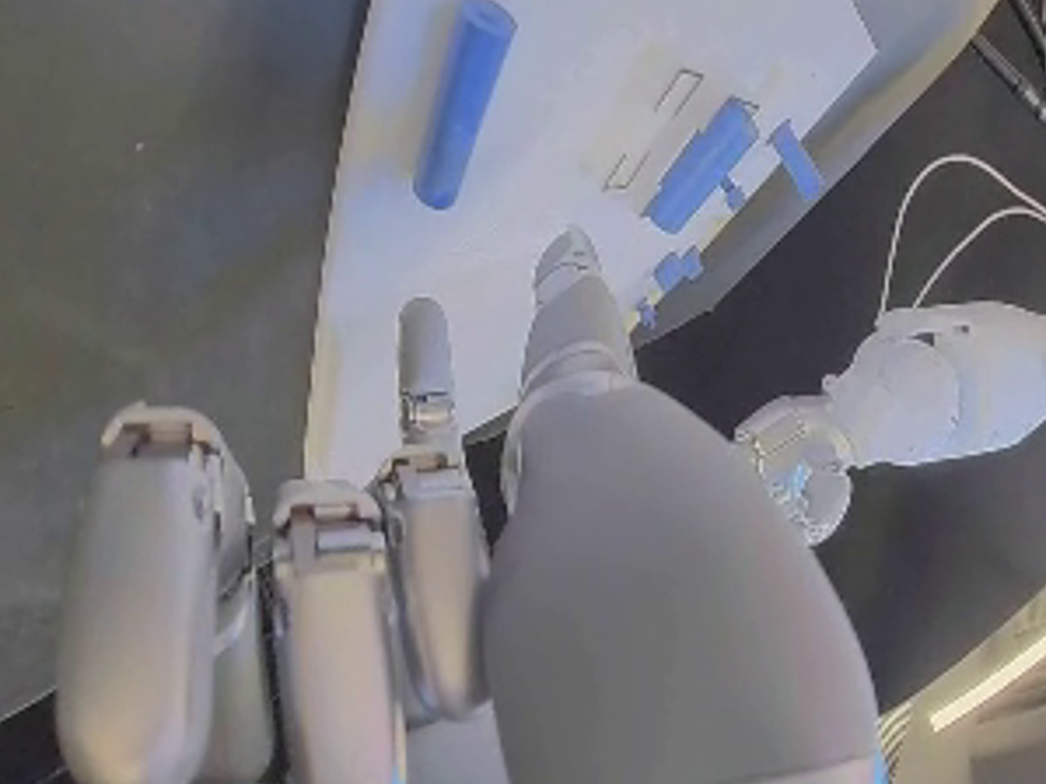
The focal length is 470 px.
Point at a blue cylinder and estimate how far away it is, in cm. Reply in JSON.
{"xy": [484, 29], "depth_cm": 9.3}
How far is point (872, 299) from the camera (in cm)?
65.2
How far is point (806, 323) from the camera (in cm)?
74.9
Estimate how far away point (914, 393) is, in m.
0.310
